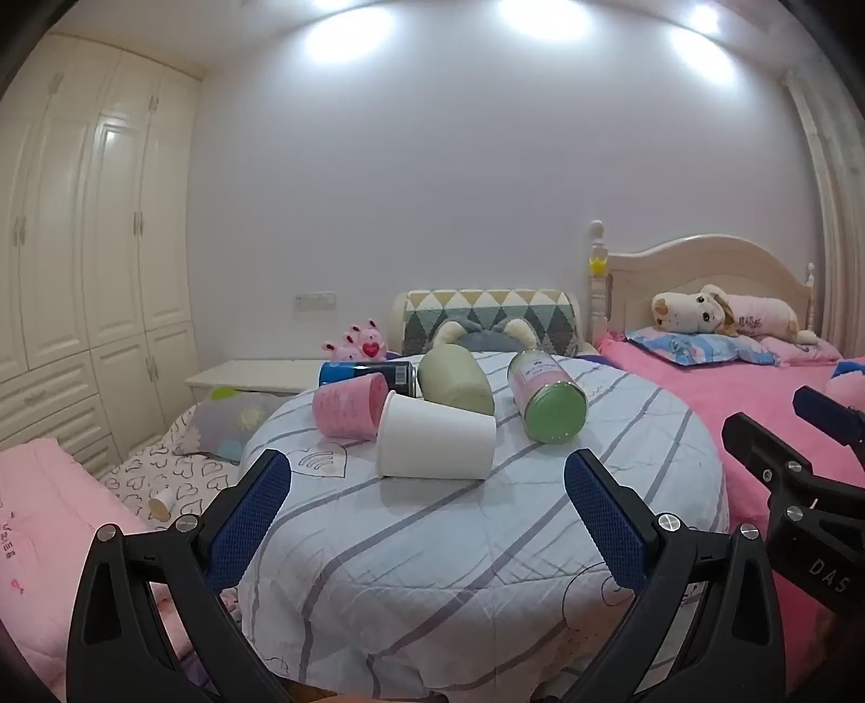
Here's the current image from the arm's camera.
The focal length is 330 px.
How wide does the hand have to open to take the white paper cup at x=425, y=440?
5.8cm.
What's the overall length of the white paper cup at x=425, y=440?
8.7cm.
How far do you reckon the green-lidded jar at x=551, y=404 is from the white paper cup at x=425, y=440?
13.5cm.
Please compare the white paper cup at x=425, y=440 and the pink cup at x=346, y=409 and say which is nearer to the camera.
The white paper cup.
